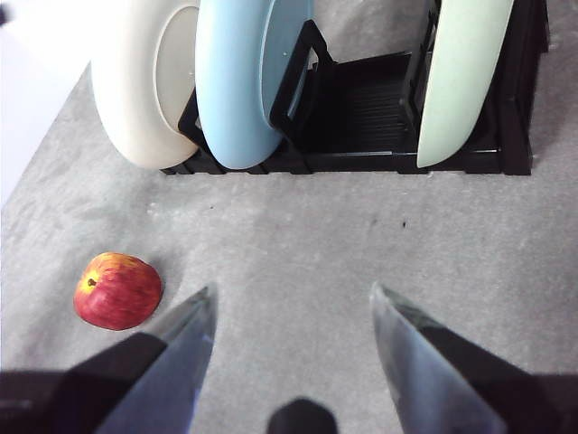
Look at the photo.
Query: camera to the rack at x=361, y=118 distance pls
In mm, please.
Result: About 370 mm from the camera.
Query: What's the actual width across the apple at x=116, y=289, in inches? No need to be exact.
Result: My estimate is 3 in.
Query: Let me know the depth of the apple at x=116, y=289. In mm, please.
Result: Its depth is about 369 mm.
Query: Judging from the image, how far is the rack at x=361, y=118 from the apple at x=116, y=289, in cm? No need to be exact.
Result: Roughly 27 cm in a straight line.
